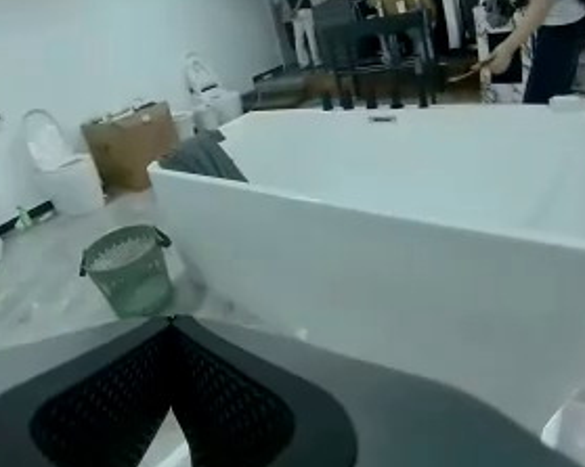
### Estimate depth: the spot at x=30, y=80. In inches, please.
Around 74.3 in.

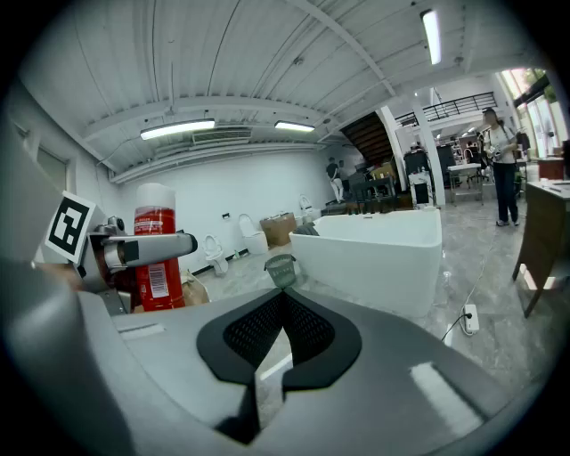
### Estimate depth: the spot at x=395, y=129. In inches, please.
Around 110.4 in.

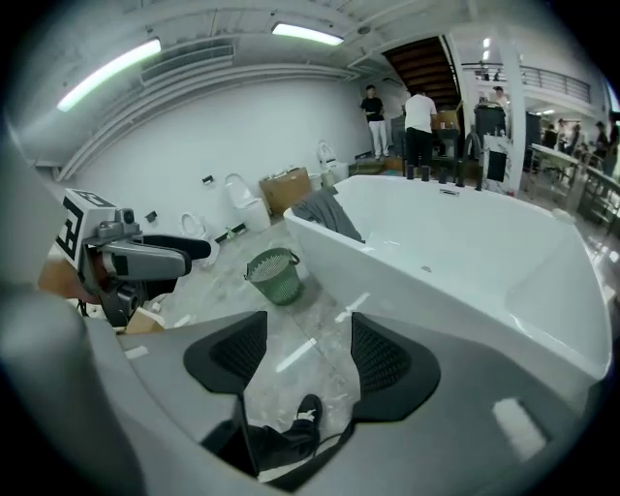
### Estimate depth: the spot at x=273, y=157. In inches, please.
Around 97.6 in.

